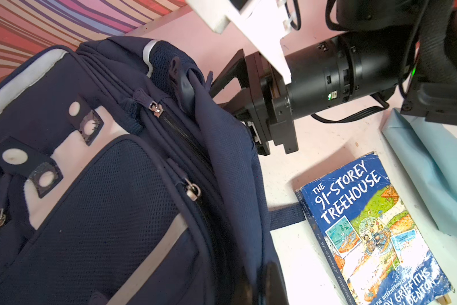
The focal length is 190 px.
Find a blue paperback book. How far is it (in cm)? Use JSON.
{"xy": [388, 273], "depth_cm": 25.2}
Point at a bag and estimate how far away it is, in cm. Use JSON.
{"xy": [72, 209], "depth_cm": 15.6}
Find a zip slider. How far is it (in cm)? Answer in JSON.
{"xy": [140, 97], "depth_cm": 17.9}
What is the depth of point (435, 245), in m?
0.31
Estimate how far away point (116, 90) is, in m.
0.19
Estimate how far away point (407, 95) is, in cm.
14.6
